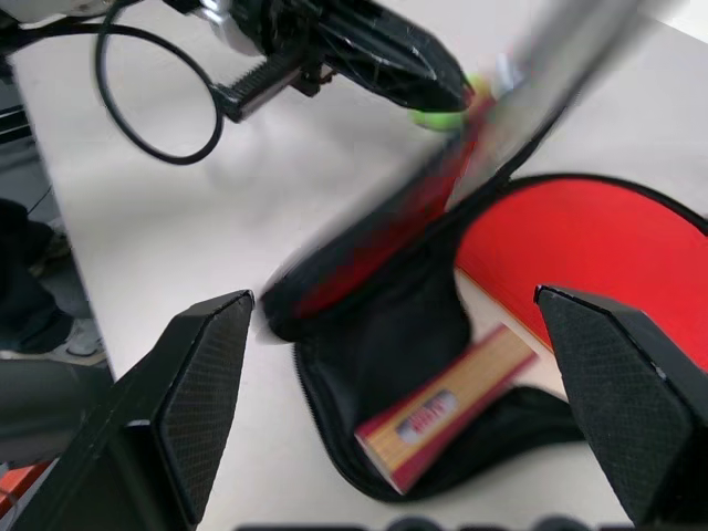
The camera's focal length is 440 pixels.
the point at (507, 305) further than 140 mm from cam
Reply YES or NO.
YES.

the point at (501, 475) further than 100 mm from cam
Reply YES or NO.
YES.

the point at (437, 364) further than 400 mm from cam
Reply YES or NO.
NO.

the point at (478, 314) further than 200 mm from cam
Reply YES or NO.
YES.

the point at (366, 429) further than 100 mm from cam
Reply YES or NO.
YES.

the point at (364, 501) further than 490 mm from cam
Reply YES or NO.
NO.

